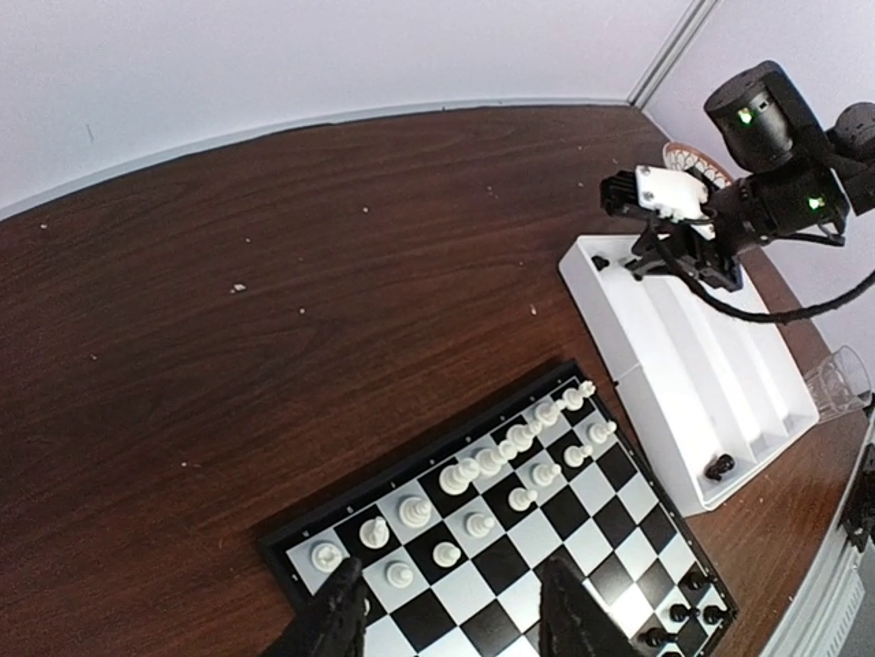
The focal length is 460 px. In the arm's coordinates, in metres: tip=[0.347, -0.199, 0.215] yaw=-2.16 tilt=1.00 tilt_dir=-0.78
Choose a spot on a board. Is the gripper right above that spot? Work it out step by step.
Board: at (606, 516)
Where the gripper would land: (361, 588)
Error right in the picture ≈ 0.176 m
Error up in the picture ≈ 0.052 m
Picture right, in the arm's axes = (cos(yaw), sin(yaw)) = (cos(-2.16), sin(-2.16)) = (-0.556, -0.831)
Picture up, in the arm's axes = (-sin(yaw), cos(yaw)) = (0.831, -0.556)
Move = error right × picture right + error up × picture up = 0.176 × (-0.556, -0.831) + 0.052 × (0.831, -0.556) = (-0.055, -0.175) m
Target = tip + move = (0.347, -0.199) + (-0.055, -0.175) = (0.292, -0.374) m
Length of the move = √((-0.055)² + (-0.175)²) = 0.183 m
Lined up (within 0.02 m)? 0.183 ≥ 0.02, so no
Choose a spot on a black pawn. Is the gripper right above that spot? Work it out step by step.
Black pawn: at (715, 615)
Where the gripper would land: (361, 588)
Error right in the picture ≈ 0.287 m
Error up in the picture ≈ -0.042 m
Picture right, in the arm's axes = (cos(yaw), sin(yaw)) = (cos(-2.16), sin(-2.16)) = (-0.556, -0.831)
Picture up, in the arm's axes = (-sin(yaw), cos(yaw)) = (0.831, -0.556)
Move = error right × picture right + error up × picture up = 0.287 × (-0.556, -0.831) + (-0.042) × (0.831, -0.556) = (-0.194, -0.215) m
Target = tip + move = (0.347, -0.199) + (-0.194, -0.215) = (0.153, -0.414) m
Length of the move = √((-0.194)² + (-0.215)²) = 0.290 m
Lined up (within 0.02 m)? 0.290 ≥ 0.02, so no
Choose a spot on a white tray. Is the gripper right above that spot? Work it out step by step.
White tray: at (708, 382)
Where the gripper would land: (361, 588)
Error right in the picture ≈ 0.323 m
Error up in the picture ≈ 0.180 m
Picture right, in the arm's axes = (cos(yaw), sin(yaw)) = (cos(-2.16), sin(-2.16)) = (-0.556, -0.831)
Picture up, in the arm's axes = (-sin(yaw), cos(yaw)) = (0.831, -0.556)
Move = error right × picture right + error up × picture up = 0.323 × (-0.556, -0.831) + 0.180 × (0.831, -0.556) = (-0.030, -0.368) m
Target = tip + move = (0.347, -0.199) + (-0.030, -0.368) = (0.317, -0.567) m
Length of the move = √((-0.030)² + (-0.368)²) = 0.369 m
Lined up (within 0.02 m)? 0.369 ≥ 0.02, so no
